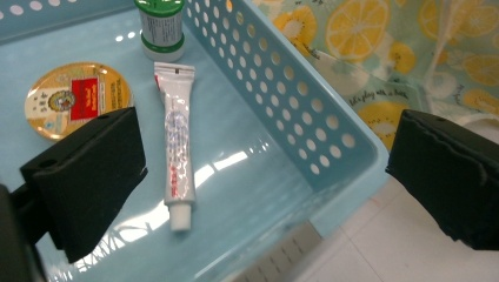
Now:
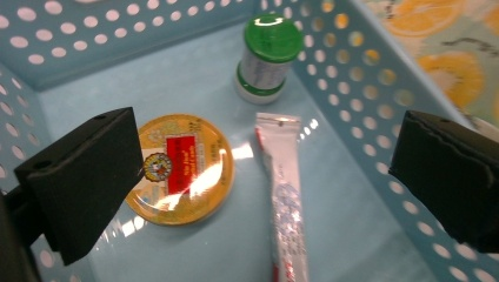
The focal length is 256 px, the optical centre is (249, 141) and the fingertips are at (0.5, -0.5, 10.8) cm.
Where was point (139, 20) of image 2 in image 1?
out of view
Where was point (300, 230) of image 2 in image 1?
[185, 144]
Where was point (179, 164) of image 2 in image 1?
[82, 98]
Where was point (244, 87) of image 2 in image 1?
[150, 49]
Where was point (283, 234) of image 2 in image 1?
[170, 147]
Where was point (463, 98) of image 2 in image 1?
[307, 37]
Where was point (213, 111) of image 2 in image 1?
[123, 67]
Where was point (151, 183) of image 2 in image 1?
[55, 113]
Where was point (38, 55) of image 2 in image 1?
out of view
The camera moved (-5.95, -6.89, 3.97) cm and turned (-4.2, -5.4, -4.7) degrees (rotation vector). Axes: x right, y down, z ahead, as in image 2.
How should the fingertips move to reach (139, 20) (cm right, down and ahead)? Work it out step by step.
Same point in image 1: out of view, so can't triangulate
Depth by eye: about 19.2 cm
Right of the camera = (x - centre x) * depth / focal length = (139 - 249) * 19.2 / 256 = -8.2 cm
Down from the camera = (y - centre y) * depth / focal length = (20 - 141) * 19.2 / 256 = -9.1 cm
From the fingertips = (right, down, depth) - fingertips = (-8.2, -9.1, 19.2) - (0.5, -0.5, 10.8) = (-8.7, -8.6, 8.4) cm
Between the fingers? no
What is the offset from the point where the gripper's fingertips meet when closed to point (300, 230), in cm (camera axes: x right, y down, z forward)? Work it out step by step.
Same point in image 1: (185, 144)
Lens distortion: small
With the camera's turn undone = (185, 144) rotated by (4.2, 5.4, 4.7) degrees = (211, 121)
Parallax in y = 121 - 230 = -109 px
Pixels from centre = 121 - 141 = -20 px
Depth = (focal length * move down - pixels from centre * move ahead) / parallax = (256 * (-6.89) - (-20) * 3.97) / (-109) = (-1763.84 - (-79.4)) / (-109) = -1684.44 / (-109) = 15.5 cm
Right of the camera = (x - centre x) * depth / focal length = (300 - 249) * 15.5 / 256 = 3.1 cm
Down from the camera = (y - centre y) * depth / focal length = (230 - 141) * 15.5 / 256 = 5.4 cm
From the fingertips = (right, down, depth) - fingertips = (3.1, 5.4, 15.5) - (0.5, -0.5, 10.8) = (2.6, 5.9, 4.7) cm
Between the fingers? no
